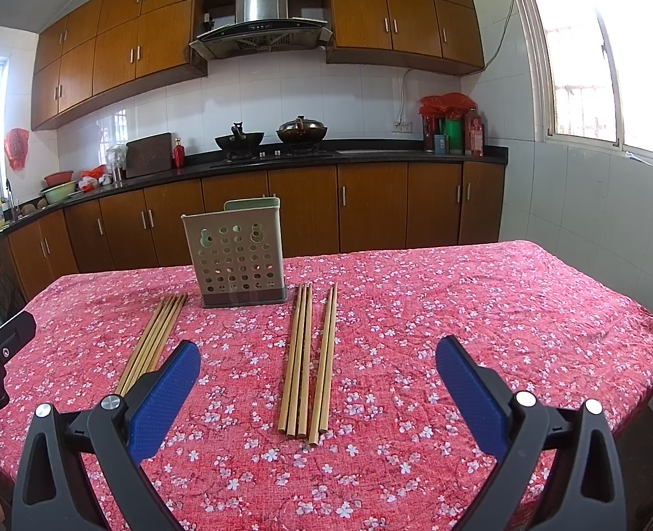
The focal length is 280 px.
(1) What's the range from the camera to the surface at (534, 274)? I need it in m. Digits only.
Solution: 0.453
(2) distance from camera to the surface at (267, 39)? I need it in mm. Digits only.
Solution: 1365
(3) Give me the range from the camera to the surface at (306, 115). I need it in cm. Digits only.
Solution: 184.0
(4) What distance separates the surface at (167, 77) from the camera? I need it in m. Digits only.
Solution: 1.399
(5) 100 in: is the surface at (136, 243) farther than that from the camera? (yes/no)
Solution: no
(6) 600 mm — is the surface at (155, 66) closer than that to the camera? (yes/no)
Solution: no
